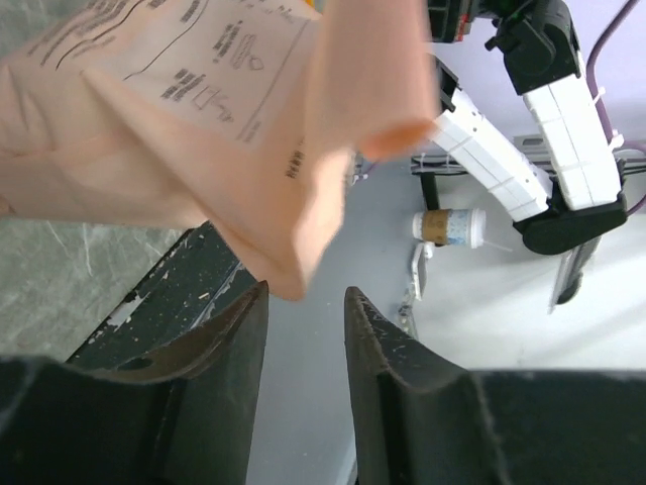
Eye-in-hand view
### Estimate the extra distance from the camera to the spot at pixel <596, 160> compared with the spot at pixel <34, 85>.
27.0 cm

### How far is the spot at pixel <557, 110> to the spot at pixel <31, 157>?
45.4 cm

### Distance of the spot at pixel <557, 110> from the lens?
40.8 cm

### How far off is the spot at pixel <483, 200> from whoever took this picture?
97.7 cm

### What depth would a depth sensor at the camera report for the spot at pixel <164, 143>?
15.4 cm

